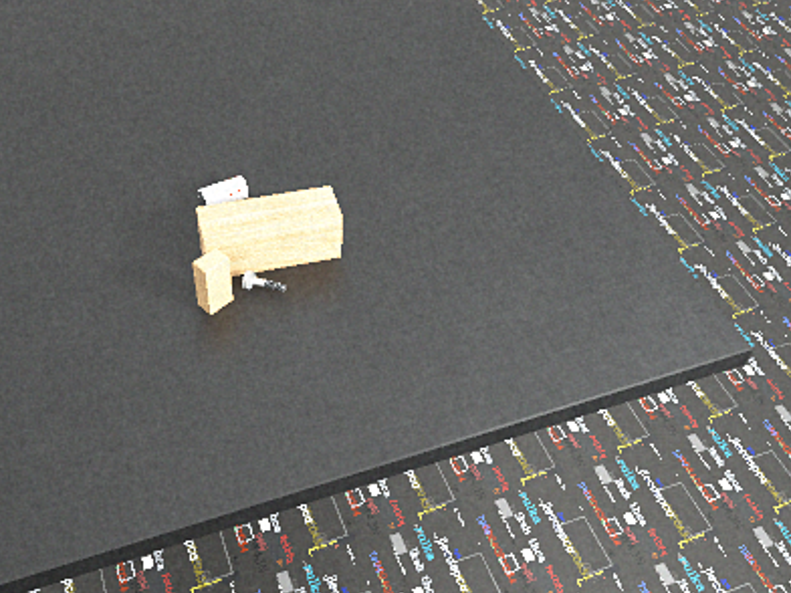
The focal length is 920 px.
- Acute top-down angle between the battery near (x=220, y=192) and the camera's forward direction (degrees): 53
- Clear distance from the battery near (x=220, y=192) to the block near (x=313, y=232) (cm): 4.5
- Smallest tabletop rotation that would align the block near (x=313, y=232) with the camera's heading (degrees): 68
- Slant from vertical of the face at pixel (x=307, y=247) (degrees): 0
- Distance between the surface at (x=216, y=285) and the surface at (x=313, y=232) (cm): 11.5
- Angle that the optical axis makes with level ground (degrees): 49
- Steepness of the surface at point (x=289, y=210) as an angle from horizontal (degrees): 0
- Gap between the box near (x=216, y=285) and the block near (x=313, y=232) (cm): 1.6
